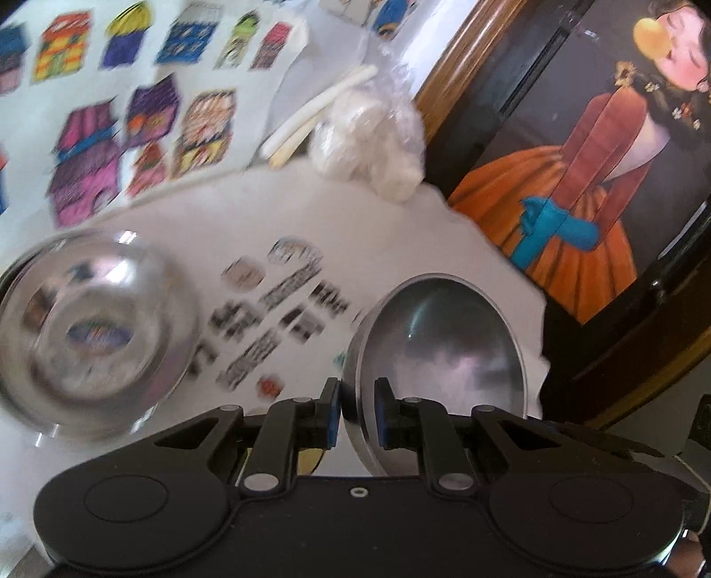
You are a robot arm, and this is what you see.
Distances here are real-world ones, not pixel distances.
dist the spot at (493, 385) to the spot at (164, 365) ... 20.4 cm
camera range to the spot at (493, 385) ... 19.1 cm
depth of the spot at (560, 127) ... 64.1 cm
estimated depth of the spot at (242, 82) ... 28.1 cm
